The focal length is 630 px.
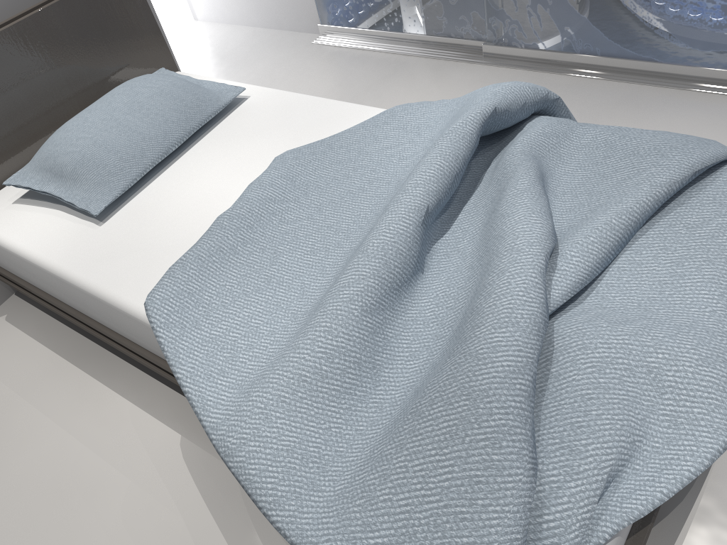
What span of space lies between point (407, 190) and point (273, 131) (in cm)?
77

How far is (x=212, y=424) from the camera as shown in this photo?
1.22 metres

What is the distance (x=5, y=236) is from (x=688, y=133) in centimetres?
231

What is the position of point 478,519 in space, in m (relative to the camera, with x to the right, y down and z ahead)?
(0.16, 0.35, 0.89)

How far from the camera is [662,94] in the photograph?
2471 millimetres

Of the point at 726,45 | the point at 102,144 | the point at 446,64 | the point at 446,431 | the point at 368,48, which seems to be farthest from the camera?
the point at 368,48

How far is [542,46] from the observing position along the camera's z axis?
2752 mm

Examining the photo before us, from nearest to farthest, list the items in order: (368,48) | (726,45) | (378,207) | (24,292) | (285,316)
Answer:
(285,316)
(378,207)
(24,292)
(726,45)
(368,48)

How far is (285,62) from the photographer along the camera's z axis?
11.0 feet

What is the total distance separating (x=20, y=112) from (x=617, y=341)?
2006 millimetres

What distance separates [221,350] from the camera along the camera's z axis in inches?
52.6

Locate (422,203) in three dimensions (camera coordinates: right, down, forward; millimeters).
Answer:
(128, -149, 1357)

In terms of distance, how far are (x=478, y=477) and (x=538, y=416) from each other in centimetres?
18

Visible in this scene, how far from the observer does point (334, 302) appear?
1236 mm

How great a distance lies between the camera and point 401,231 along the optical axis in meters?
1.31

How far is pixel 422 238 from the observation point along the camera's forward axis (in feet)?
4.43

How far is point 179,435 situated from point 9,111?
1234 mm

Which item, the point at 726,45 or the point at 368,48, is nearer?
the point at 726,45

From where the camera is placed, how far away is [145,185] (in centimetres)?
193

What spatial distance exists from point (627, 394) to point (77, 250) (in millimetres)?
1449

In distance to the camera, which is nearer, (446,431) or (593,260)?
(446,431)

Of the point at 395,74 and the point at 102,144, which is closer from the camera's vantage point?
the point at 102,144

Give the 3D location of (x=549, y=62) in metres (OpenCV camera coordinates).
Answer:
(0.82, -0.93, 2.78)
